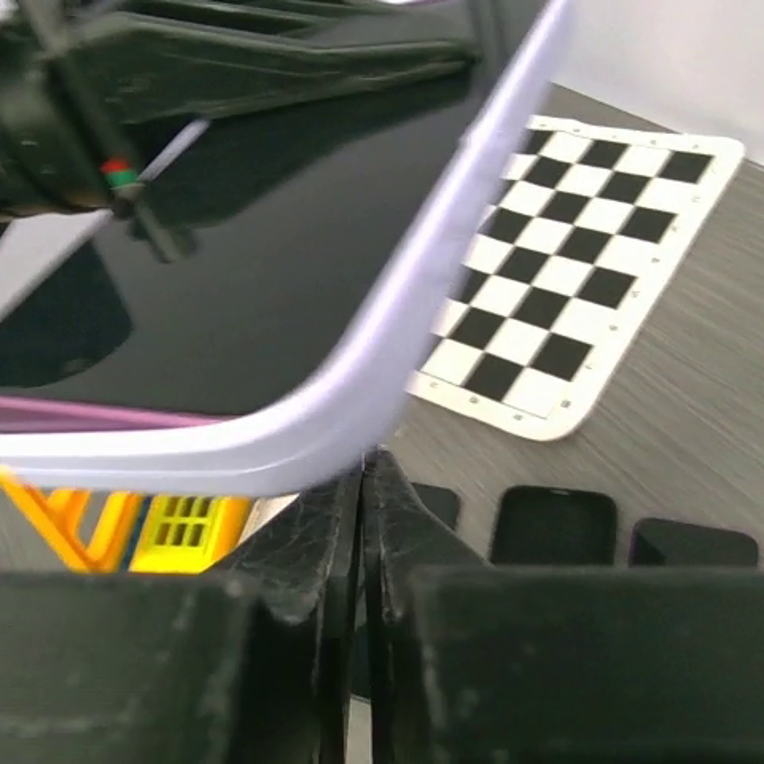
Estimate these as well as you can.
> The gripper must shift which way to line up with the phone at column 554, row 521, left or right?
Right!
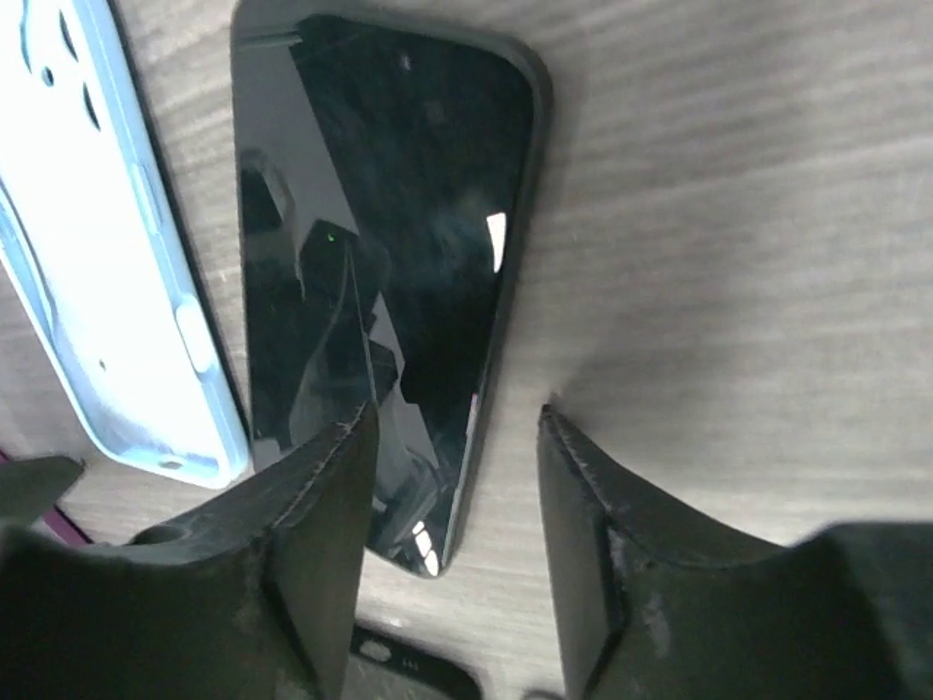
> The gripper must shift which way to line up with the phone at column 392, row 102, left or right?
Left!
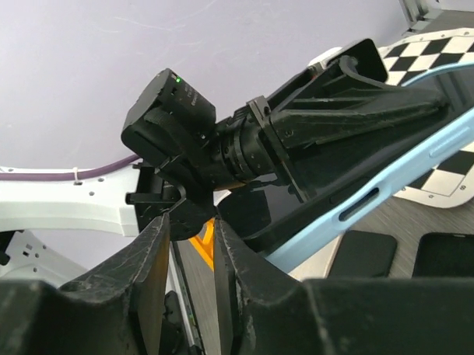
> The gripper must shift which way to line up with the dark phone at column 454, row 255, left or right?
Right!
